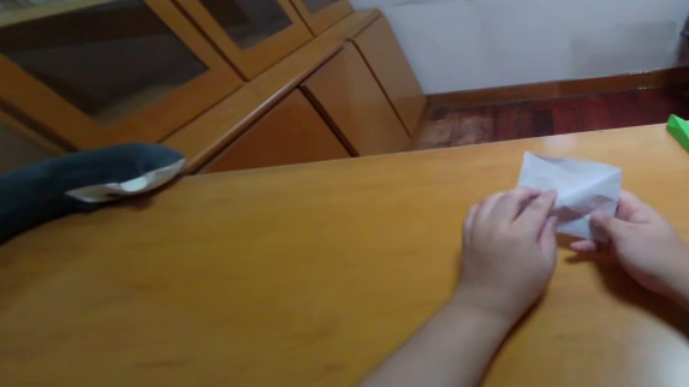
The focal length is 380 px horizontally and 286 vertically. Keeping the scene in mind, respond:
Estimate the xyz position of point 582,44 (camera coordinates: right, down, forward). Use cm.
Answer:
(97.9, -86.4, 138.7)

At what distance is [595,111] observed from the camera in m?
1.464

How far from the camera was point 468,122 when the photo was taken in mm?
1857

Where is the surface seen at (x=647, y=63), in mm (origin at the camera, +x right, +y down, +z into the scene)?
(1343, -764, 1348)

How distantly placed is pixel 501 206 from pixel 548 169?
0.068 meters

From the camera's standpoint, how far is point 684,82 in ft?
4.014

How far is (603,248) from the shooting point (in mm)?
346

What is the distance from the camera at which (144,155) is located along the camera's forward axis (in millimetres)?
767

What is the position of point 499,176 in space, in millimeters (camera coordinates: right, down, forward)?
(186, -16, 497)

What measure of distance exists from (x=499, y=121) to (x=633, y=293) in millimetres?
1589

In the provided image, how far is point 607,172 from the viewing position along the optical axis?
30.7 centimetres

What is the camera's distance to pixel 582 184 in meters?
0.325

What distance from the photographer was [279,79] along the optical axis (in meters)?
1.176

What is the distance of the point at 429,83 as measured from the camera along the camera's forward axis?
1945mm
